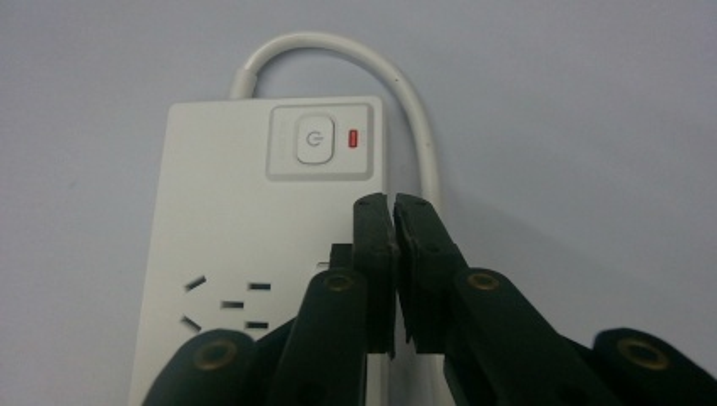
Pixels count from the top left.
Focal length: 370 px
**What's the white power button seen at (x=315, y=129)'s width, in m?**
About 0.014 m.

